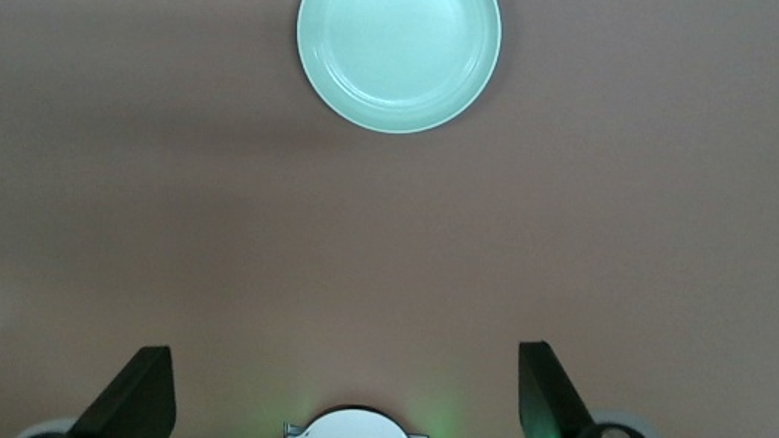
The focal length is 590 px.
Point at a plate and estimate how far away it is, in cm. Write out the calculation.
Position in the image: (400, 12)
Endpoints: (297, 31), (500, 31)
Apparent size = 500 - 297 = 203 px
Actual size ≈ 20.0 cm
Distance from the camera = focal length × actual size / apparent size = 590 × 20.0 / 203 = 58.1 cm
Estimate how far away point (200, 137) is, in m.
0.628
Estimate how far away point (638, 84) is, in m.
0.604
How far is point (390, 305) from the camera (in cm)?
68.6
